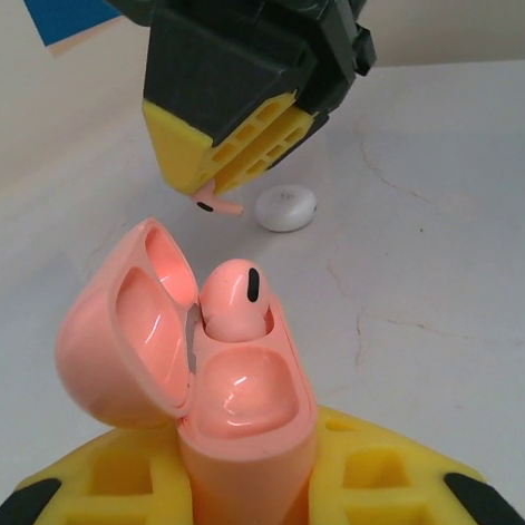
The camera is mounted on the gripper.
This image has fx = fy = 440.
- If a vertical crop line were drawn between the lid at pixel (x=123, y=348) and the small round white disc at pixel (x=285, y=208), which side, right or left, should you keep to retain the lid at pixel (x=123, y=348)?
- Left.
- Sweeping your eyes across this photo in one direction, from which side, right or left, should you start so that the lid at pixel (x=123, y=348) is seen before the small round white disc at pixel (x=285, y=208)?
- Left.
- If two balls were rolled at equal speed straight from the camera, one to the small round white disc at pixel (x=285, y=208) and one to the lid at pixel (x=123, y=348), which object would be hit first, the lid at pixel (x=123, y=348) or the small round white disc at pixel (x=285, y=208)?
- The lid.
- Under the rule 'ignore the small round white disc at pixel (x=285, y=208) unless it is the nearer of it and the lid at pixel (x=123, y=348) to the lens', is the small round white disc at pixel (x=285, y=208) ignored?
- Yes.
